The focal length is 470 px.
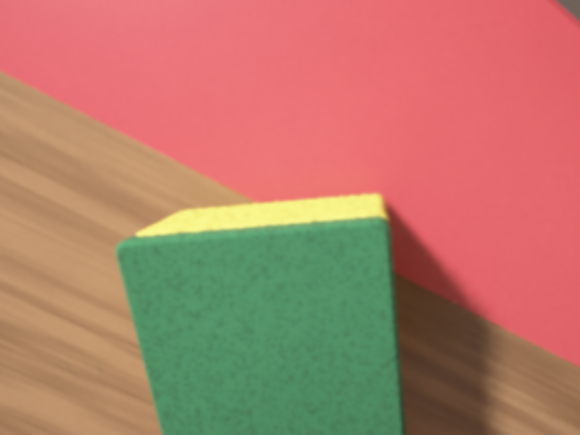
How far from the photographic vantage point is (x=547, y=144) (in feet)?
0.375

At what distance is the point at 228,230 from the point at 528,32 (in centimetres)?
8.5

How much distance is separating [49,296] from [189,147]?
0.061 m

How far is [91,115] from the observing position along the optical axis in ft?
0.438

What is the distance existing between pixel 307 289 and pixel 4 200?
94 mm

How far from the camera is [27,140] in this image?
0.451 ft

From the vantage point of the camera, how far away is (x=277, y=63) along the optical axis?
0.122 m

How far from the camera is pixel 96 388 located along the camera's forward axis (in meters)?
0.151

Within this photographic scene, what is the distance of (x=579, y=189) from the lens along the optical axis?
115mm

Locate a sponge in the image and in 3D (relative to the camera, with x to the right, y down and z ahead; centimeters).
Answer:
[277,370], at (-0.2, 3.3, 10.1)

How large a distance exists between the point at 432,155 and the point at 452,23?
1.23 inches

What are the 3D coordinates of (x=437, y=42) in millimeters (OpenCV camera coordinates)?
(36, -43, 115)

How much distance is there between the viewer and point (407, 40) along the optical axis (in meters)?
0.116

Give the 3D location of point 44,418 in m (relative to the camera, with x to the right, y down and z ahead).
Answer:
(-0.076, 0.064, 0.157)

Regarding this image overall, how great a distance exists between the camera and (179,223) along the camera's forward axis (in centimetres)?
11.4
